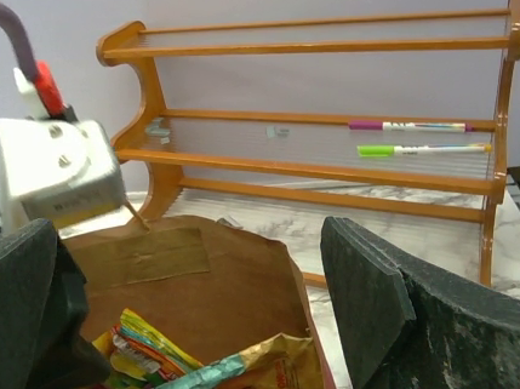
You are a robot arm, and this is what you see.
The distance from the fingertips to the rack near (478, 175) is 0.444 meters.
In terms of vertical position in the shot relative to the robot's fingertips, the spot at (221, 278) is further down.
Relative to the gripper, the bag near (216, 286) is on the right.
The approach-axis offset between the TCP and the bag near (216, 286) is 0.086 meters.
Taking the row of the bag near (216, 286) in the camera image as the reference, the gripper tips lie above it.
